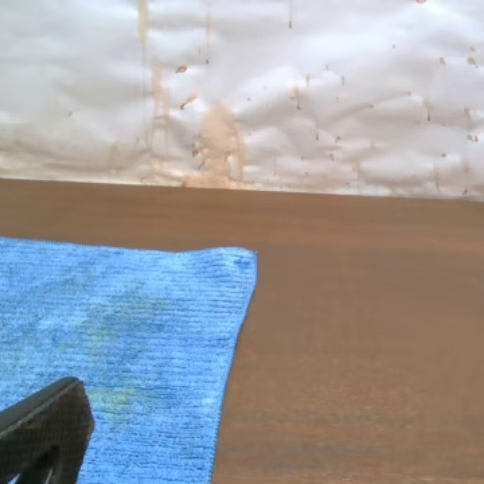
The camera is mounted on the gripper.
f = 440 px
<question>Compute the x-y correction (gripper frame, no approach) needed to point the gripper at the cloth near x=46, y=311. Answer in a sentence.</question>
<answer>The in-plane displacement from the gripper axis to the cloth near x=46, y=311 amounts to 22.8 centimeters left and 14.8 centimeters down.</answer>
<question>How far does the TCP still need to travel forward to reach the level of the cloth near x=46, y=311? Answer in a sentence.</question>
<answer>The approach-axis offset between the TCP and the cloth near x=46, y=311 is 22.8 centimeters.</answer>
